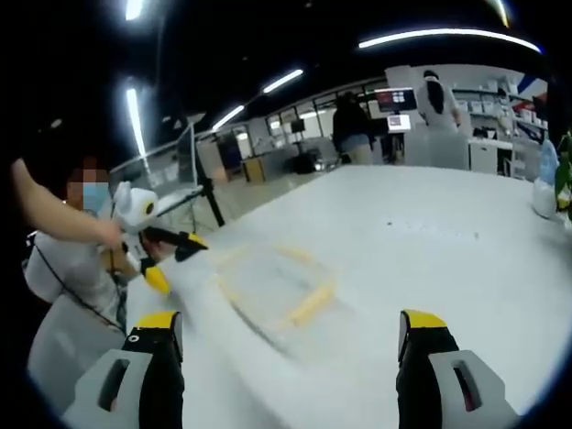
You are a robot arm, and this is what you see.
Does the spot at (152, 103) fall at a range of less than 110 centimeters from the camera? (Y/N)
N.
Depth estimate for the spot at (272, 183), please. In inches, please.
Approx. 173.9 inches.
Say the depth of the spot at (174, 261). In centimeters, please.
Approx. 49.8 centimeters.
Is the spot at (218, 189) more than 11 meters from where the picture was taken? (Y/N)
N.
